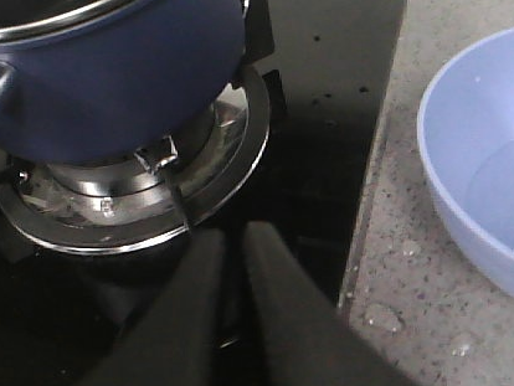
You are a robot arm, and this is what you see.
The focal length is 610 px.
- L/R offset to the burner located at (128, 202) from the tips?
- 2.3 in left to line up with the burner located at (128, 202).
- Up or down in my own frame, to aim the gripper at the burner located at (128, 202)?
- In the gripper's own frame, pointing straight at the burner located at (128, 202) requires the gripper to move down.
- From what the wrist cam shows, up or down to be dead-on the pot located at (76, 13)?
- The answer is up.
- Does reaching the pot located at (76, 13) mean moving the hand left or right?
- It's left for the pot located at (76, 13).
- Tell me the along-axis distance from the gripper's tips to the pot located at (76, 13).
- Roughly 5.0 in ahead of the tips.
